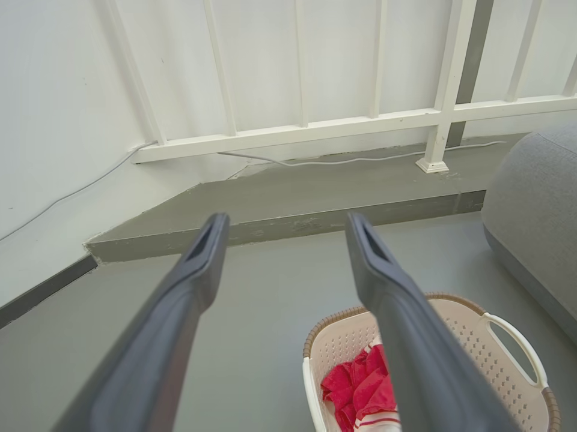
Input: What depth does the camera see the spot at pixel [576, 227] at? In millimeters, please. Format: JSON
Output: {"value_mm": 446}
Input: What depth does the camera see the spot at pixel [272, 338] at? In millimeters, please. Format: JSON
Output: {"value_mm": 590}
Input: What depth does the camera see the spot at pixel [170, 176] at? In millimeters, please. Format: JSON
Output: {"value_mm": 889}
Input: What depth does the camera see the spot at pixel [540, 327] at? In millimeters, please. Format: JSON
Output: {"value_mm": 555}
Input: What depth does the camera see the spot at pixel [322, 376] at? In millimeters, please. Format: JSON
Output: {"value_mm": 489}
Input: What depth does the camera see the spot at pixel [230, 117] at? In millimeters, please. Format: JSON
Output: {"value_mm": 736}
